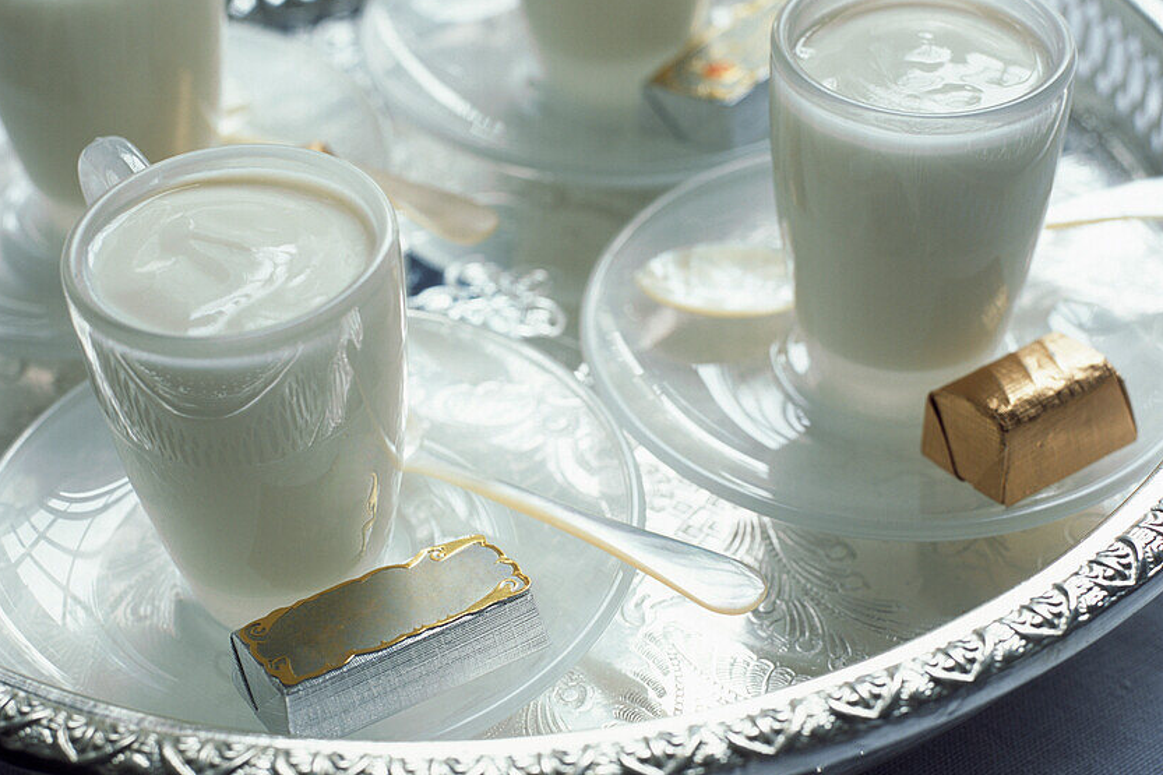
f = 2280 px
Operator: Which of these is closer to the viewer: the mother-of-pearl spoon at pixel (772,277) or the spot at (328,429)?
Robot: the spot at (328,429)
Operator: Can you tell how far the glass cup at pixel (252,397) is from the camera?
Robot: about 35.8cm
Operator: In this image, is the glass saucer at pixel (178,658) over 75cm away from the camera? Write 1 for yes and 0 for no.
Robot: 0
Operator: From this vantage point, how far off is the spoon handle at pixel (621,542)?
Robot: about 39.3cm
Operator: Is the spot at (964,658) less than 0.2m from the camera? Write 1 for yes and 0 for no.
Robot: 0
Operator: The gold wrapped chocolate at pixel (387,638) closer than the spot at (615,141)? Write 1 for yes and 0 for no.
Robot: 1
